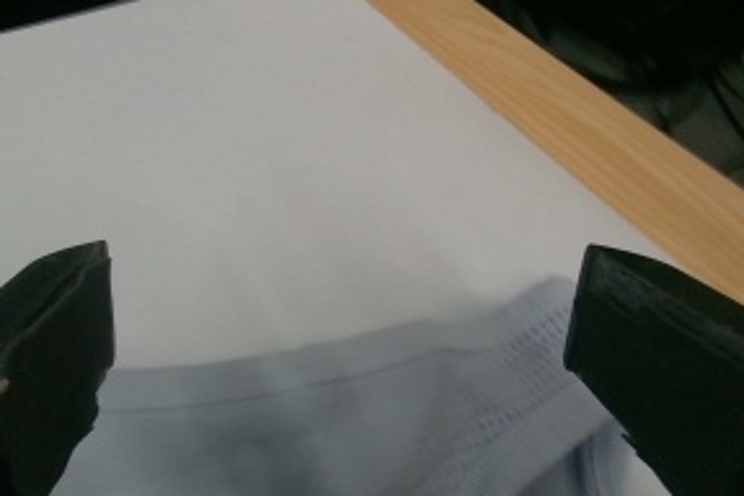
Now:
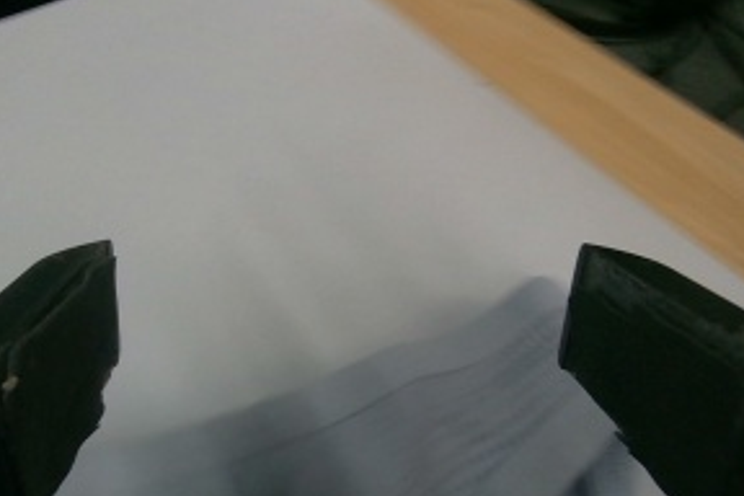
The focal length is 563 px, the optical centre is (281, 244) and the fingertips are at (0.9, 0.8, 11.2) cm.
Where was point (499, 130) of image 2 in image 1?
[505, 152]
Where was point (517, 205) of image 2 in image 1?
[520, 218]
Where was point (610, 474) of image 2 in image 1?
[605, 446]
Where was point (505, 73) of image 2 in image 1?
[511, 104]
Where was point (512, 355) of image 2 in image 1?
[522, 342]
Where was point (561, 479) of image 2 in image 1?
[561, 445]
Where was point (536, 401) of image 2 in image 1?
[541, 384]
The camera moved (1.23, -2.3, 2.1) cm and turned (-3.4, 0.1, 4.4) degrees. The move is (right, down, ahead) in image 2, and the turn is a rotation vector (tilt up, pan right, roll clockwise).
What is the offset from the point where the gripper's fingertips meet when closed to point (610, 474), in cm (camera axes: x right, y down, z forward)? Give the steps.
Match in image 1: (605, 446)
Lens distortion: small
With the camera's turn undone = (605, 446) rotated by (3.4, -0.1, -4.4) degrees = (611, 384)
Disparity in y = 384 - 474 = -90 px
Pixels from centre = 384 - 244 = 140 px
Depth = (focal length * move down - pixels from centre * move ahead) / disparity = (563 * (-2.3) - 140 * 2.1) / (-90) = (-1294.9 - 294) / (-90) = -1588.9 / (-90) = 17.7 cm
Right of the camera ≈ 10.5 cm
Down from the camera ≈ 7.3 cm
From the fingertips = (right, down, depth) - fingertips = (10.5, 7.3, 17.7) - (0.9, 0.8, 11.2) = (9.6, 6.5, 6.5) cm
Is that point where the fingertips would close? no
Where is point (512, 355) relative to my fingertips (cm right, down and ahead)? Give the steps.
Match in image 1: (522, 342)
Lens distortion: small
With the camera's turn undone = (522, 342) rotated by (3.4, -0.1, -4.4) degrees = (525, 289)
Disparity in y = 289 - 355 = -66 px
Pixels from centre = 289 - 244 = 45 px
Depth = (focal length * move down - pixels from centre * move ahead) / disparity = (563 * (-2.3) - 45 * 2.1) / (-66) = (-1294.9 - 94.5) / (-66) = -1389.4 / (-66) = 21.1 cm
Right of the camera = (x - centre x) * depth / focal length = (512 - 281) * 21.1 / 563 = 8.7 cm
Down from the camera = (y - centre y) * depth / focal length = (355 - 244) * 21.1 / 563 = 4.2 cm
From the fingertips = (right, down, depth) - fingertips = (8.7, 4.2, 21.1) - (0.9, 0.8, 11.2) = (7.8, 3.4, 9.9) cm
Is that point where the fingertips would close? no
